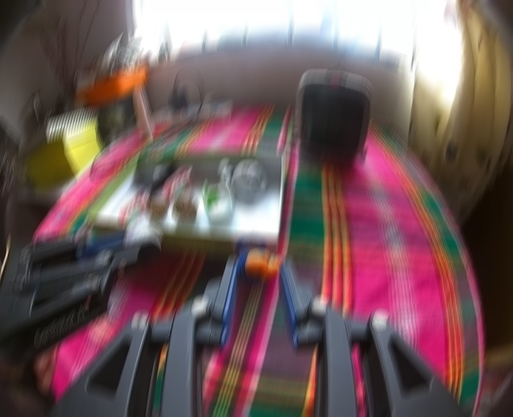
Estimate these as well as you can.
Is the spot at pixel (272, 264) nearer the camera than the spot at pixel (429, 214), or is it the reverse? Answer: The spot at pixel (272, 264) is the nearer one.
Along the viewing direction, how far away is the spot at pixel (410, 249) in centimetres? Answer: Somewhere near 17 centimeters.
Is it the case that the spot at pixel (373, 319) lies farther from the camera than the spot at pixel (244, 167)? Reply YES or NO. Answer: NO
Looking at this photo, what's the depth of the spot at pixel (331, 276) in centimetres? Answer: The camera is 16 centimeters from the spot at pixel (331, 276).
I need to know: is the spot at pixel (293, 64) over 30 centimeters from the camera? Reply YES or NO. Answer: YES
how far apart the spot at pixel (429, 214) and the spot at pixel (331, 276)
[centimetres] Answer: My estimate is 19 centimeters.
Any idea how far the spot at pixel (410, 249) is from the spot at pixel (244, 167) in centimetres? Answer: approx 22 centimeters
